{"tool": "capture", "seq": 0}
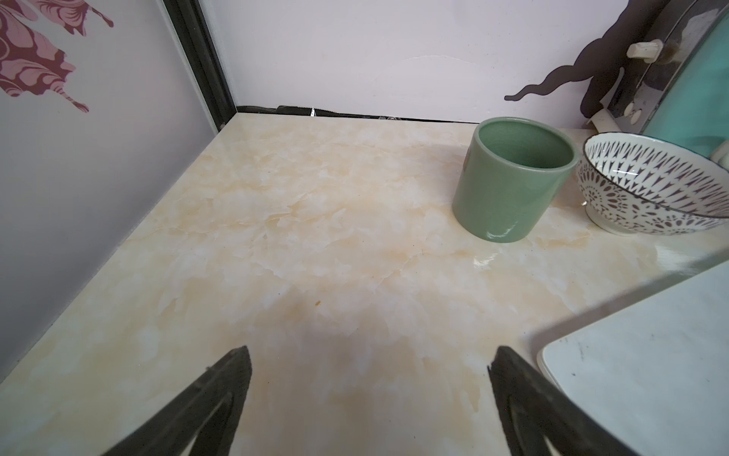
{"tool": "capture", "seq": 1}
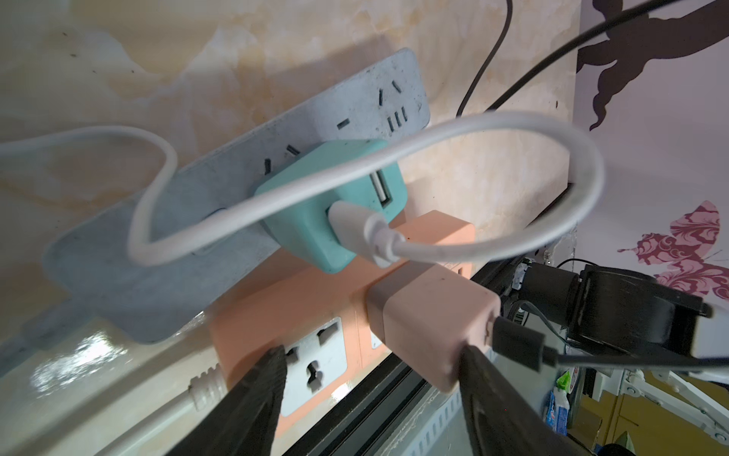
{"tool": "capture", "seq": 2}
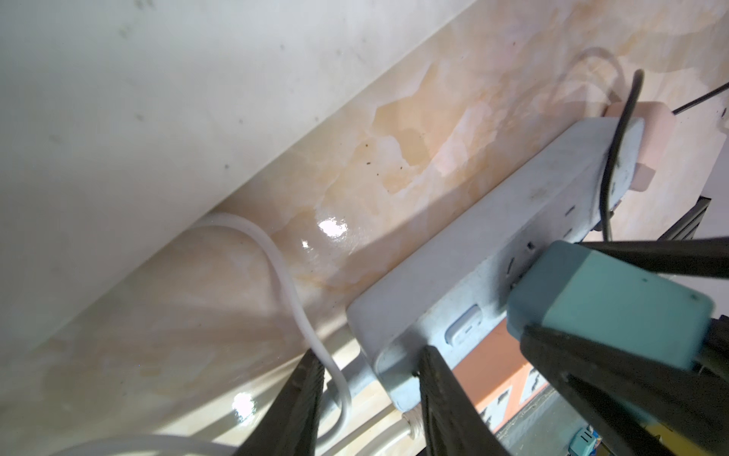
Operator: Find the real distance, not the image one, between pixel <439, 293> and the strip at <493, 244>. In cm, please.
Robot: 2.8
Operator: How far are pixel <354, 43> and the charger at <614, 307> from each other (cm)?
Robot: 10.9
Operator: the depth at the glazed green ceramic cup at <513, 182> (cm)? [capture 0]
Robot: 19.3
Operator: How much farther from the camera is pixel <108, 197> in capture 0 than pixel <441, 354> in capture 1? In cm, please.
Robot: 17.3
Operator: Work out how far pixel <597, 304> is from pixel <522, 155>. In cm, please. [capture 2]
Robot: 7.1
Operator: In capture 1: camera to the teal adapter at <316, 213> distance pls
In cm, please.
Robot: 6.9
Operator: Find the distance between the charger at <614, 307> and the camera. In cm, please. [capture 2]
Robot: 8.4
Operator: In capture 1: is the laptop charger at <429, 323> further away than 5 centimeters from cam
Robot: yes
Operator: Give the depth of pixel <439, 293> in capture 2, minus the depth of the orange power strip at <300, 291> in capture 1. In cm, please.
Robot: -3.2
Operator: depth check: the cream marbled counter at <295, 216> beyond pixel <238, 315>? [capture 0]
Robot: yes
